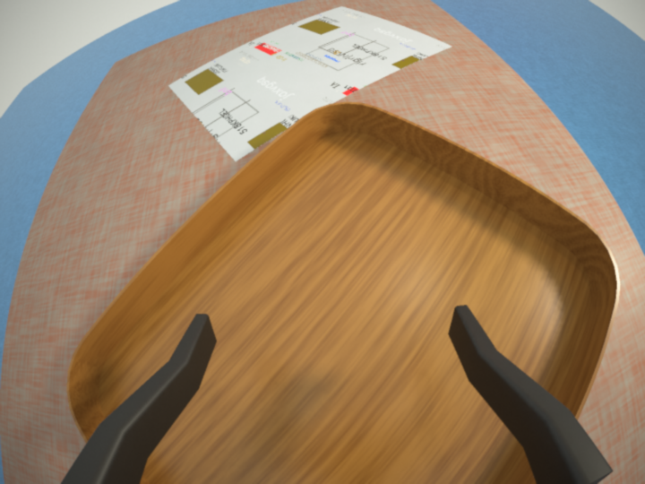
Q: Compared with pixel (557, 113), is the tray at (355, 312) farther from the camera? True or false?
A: False.
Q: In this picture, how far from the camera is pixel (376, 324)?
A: 6.6 inches.
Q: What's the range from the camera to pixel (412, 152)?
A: 8.7 inches.
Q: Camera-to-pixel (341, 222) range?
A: 8.0 inches.
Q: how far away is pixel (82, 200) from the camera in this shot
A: 10.2 inches.
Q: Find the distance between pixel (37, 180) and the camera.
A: 57.1 inches.
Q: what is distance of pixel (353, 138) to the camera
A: 9.4 inches.
